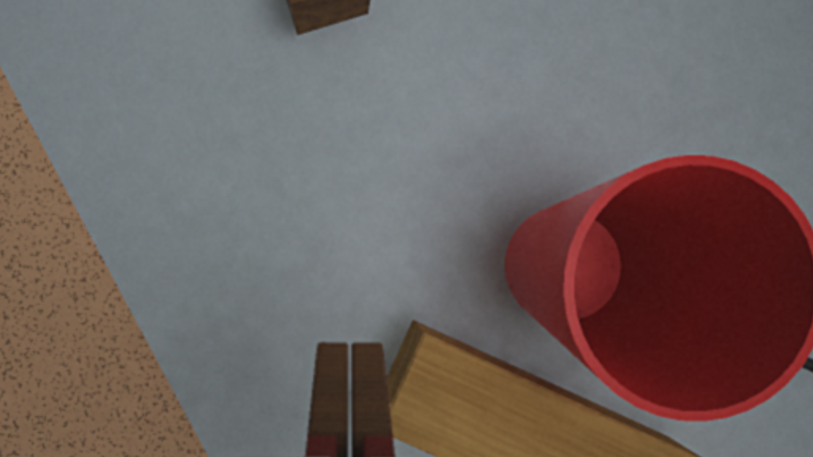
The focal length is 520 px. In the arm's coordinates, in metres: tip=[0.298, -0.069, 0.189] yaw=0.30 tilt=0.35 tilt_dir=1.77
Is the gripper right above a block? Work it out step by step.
Block: pixel (538, 437)
Where the gripper would land: (341, 302)
Offset right in the picture ≈ 0.080 m
Offset up in the picture ≈ -0.051 m
Picture right, in the arm's axes = (cos(yaw), sin(yaw)) = (cos(0.30), sin(0.30)) = (0.955, 0.296)
Picture up, in the arm's axes = (-sin(yaw), cos(yaw)) = (-0.296, 0.955)
Move = offset right × picture right + offset up × picture up = 0.080 × (0.955, 0.296) + (-0.051) × (-0.296, 0.955) = (0.091, -0.025) m
Target = tip + move = (0.298, -0.069) + (0.091, -0.025) = (0.389, -0.094) m
Length of the move = √(0.091² + (-0.025)²) = 0.094 m
Lined up (within 0.02 m)? 0.094 ≥ 0.02, so no
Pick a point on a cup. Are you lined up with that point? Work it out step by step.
Cup: pixel (677, 285)
Where the gripper would land: (341, 302)
Offset right in the picture ≈ 0.133 m
Offset up in the picture ≈ 0.011 m
Picture right, in the arm's axes = (cos(yaw), sin(yaw)) = (cos(0.30), sin(0.30)) = (0.955, 0.296)
Picture up, in the arm's axes = (-sin(yaw), cos(yaw)) = (-0.296, 0.955)
Move = offset right × picture right + offset up × picture up = 0.133 × (0.955, 0.296) + 0.011 × (-0.296, 0.955) = (0.124, 0.050) m
Target = tip + move = (0.298, -0.069) + (0.124, 0.050) = (0.422, -0.019) m
Length of the move = √(0.124² + 0.050²) = 0.134 m
Lined up (within 0.02 m)? 0.134 ≥ 0.02, so no
